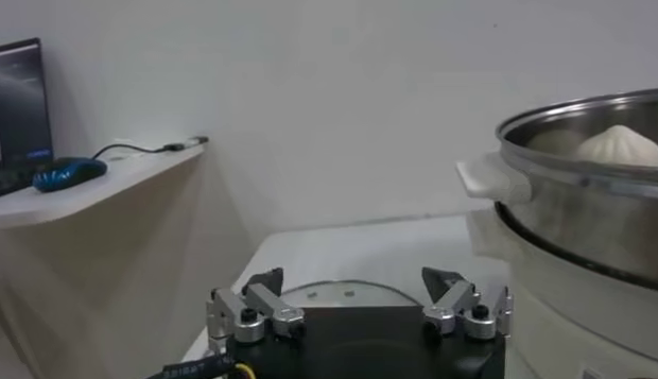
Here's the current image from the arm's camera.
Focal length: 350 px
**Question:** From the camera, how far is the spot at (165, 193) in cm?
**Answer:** 77.4 cm

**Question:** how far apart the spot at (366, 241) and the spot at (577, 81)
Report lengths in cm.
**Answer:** 43.9 cm

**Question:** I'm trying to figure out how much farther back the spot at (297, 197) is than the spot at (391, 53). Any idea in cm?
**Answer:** 12.1 cm

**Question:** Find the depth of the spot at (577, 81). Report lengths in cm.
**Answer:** 55.6 cm

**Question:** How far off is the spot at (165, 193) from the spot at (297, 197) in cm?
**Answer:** 30.3 cm

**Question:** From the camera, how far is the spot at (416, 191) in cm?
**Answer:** 66.8 cm

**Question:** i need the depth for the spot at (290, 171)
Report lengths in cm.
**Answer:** 70.3 cm

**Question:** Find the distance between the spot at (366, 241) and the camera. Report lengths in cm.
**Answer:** 63.1 cm

